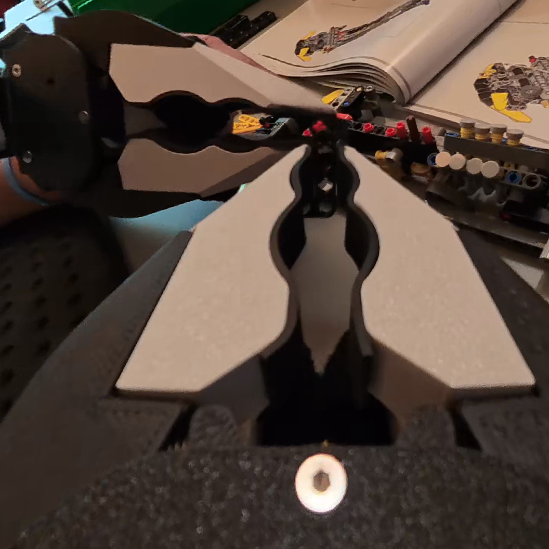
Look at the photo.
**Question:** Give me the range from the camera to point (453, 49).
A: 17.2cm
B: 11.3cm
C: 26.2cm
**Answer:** C: 26.2cm

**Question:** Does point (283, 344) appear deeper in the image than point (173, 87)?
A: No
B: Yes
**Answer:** A: No

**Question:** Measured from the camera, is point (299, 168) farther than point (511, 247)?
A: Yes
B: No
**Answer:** B: No

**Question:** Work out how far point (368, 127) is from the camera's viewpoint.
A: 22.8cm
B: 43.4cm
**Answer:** A: 22.8cm

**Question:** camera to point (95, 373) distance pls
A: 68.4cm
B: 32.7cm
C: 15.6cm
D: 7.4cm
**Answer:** D: 7.4cm

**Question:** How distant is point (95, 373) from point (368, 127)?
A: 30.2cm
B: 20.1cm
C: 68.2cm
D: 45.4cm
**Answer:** B: 20.1cm

